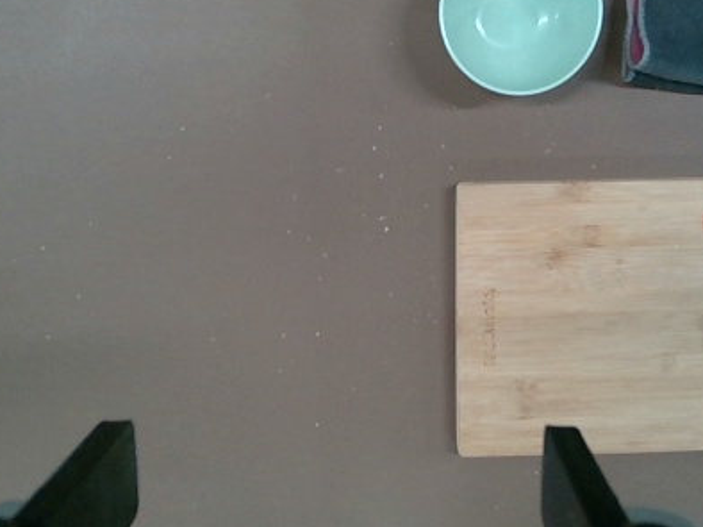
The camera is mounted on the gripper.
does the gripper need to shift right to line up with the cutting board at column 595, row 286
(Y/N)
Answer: Y
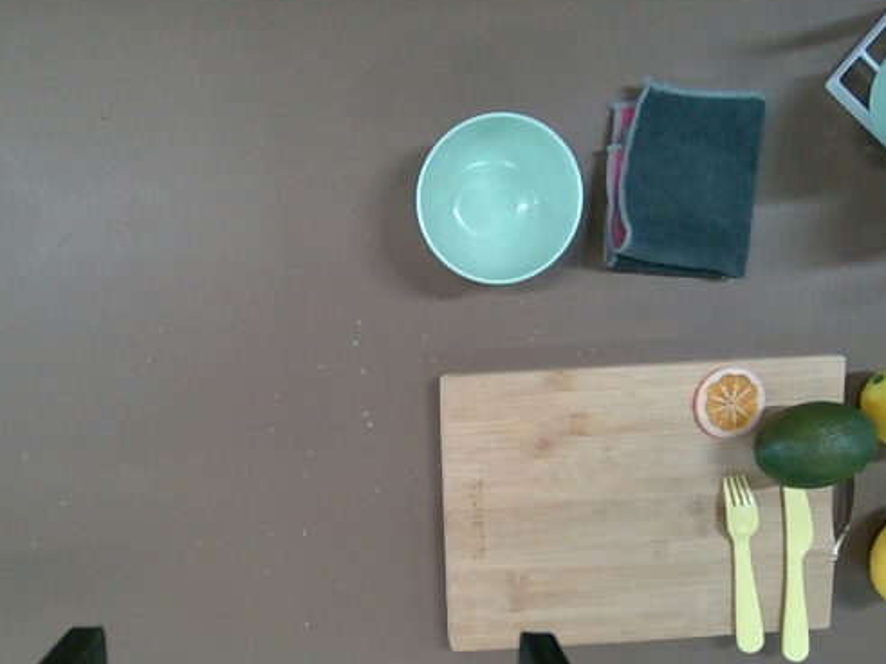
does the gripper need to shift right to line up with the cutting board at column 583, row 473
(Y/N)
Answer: Y
